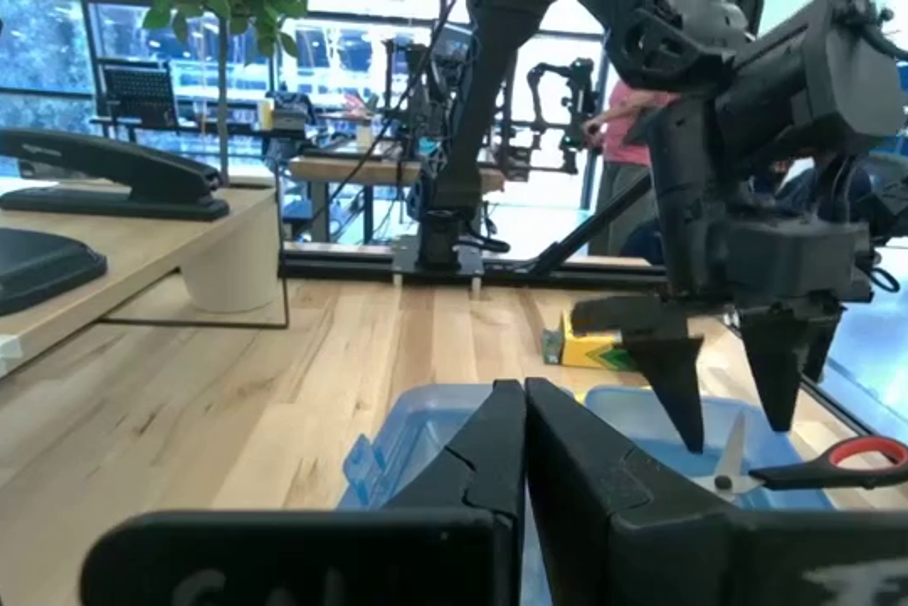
Query: How far does the scissors sit to either side of the jaws? Give it in m. A rough figure will do.
Result: right: 0.19 m
Query: Would the hand remain short of the scissors following a 0.099 m forward move along its axis? Answer yes or no.
Result: yes
Query: Along the tool's up/down axis, how far is the scissors from the gripper's pointing line? Give it in m. A rough figure will do.
Result: down: 0.15 m
